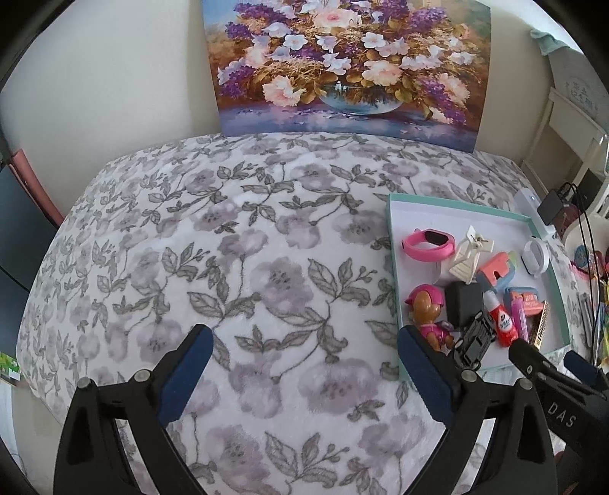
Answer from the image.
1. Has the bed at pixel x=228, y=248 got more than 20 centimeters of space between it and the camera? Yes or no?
yes
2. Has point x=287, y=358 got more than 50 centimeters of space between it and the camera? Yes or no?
no
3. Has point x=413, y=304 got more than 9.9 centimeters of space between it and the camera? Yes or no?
yes
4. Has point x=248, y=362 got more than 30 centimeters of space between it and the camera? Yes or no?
no
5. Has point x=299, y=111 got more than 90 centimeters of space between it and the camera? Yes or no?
no
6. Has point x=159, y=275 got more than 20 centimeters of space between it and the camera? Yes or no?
yes
